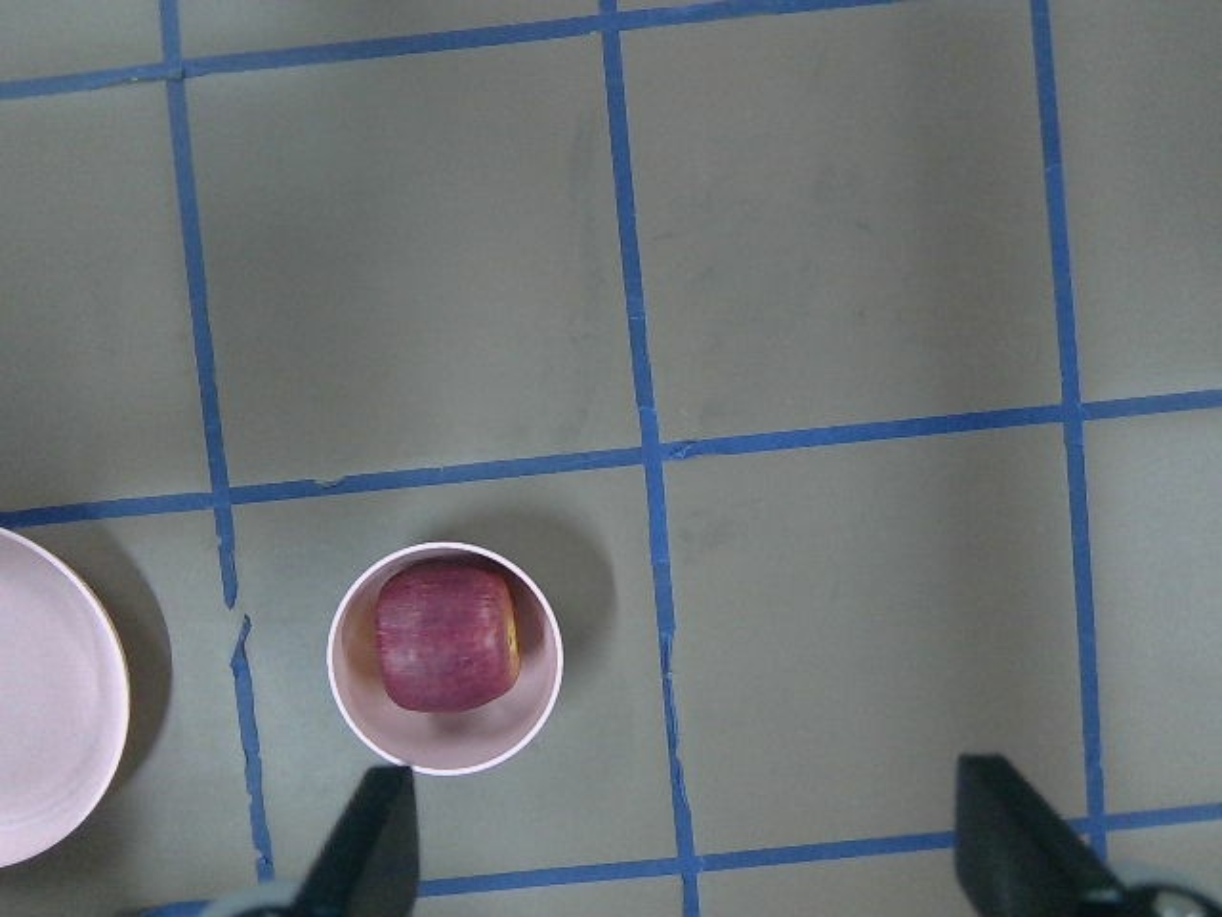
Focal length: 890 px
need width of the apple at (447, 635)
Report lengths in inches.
It's about 2.8 in across.
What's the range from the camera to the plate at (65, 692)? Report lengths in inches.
I'd estimate 19.8 in.
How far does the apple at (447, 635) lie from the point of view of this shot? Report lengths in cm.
Approximately 44.9 cm.
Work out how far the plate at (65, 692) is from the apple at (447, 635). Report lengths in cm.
It comes to 23.8 cm.
